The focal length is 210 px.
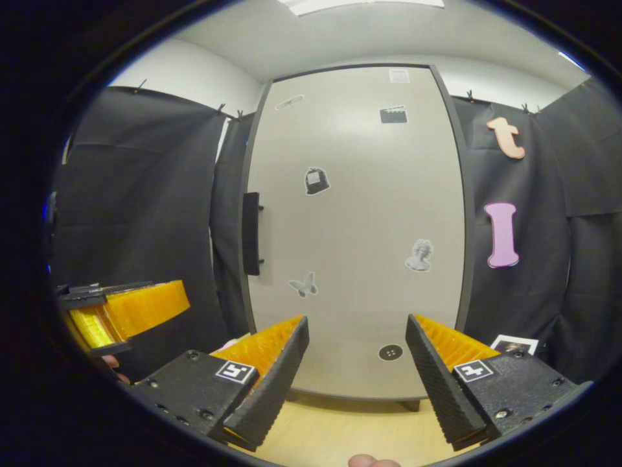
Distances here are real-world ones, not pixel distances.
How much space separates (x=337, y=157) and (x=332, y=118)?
94mm

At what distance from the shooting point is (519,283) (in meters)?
0.497

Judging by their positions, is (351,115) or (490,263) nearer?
(351,115)

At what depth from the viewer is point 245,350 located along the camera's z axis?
0.319ft

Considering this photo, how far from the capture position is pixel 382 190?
0.915ft

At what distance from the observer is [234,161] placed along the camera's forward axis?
917mm

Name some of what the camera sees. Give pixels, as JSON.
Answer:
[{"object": "small card", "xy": [514, 346]}, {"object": "dark vertical handle", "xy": [252, 233]}]

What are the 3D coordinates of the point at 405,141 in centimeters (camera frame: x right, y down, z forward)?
(13.8, -16.5, 26.8)

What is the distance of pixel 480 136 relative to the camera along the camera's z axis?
59.8 centimetres

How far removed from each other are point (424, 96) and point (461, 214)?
0.837ft

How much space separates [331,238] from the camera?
0.303 metres

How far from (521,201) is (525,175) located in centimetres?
15.1

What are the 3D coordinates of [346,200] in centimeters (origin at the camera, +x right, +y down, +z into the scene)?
(5.1, -5.4, 29.7)

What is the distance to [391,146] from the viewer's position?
27.6cm

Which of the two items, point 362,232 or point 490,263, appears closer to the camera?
point 362,232

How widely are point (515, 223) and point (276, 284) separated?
895 millimetres

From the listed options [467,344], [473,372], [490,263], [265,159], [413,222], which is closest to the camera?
[473,372]

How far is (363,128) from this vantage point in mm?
292
